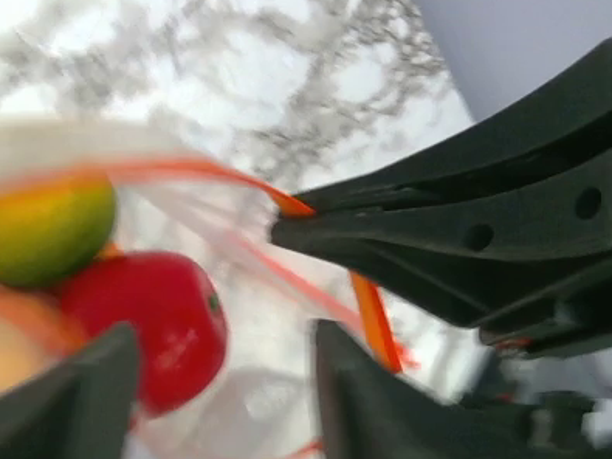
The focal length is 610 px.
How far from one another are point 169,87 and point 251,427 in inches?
10.64

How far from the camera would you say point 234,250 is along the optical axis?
481 millimetres

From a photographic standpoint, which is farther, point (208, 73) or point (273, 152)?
point (273, 152)

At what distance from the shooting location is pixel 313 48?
1.872ft

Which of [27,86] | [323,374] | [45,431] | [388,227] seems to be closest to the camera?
[45,431]

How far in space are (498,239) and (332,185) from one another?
64 mm

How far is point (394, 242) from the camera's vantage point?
193 millimetres

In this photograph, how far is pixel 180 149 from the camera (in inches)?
17.54

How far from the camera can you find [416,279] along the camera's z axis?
21.5cm

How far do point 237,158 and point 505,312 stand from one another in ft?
1.073

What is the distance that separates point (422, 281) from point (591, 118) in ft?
0.259

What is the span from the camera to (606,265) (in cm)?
15.5

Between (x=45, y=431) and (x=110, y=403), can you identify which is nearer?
(x=45, y=431)

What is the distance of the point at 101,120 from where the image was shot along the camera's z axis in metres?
0.413

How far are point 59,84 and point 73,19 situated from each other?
4.9 cm

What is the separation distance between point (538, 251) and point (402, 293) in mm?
70

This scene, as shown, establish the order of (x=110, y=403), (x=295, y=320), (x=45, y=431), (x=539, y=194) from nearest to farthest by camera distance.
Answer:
1. (x=45, y=431)
2. (x=110, y=403)
3. (x=539, y=194)
4. (x=295, y=320)

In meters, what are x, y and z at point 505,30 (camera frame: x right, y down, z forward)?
(0.218, -0.218, 0.697)

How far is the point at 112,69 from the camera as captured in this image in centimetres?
42.6

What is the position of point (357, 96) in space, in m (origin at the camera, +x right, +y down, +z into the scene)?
(0.049, -0.128, 0.605)

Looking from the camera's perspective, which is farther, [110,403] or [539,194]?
[539,194]

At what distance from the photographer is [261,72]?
52.3 cm

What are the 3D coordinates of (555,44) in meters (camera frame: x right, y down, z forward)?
(0.266, -0.198, 0.682)
